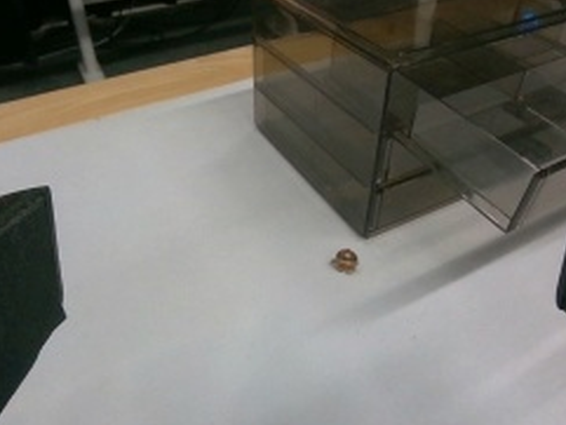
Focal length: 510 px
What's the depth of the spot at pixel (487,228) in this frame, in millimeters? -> Somewhere near 300 mm.
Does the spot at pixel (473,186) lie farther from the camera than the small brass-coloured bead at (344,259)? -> no
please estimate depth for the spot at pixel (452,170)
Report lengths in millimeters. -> 221 mm, roughly.
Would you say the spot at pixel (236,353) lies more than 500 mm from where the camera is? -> no
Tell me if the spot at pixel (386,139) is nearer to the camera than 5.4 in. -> no
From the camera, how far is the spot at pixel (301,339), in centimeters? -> 24.3 cm or so.
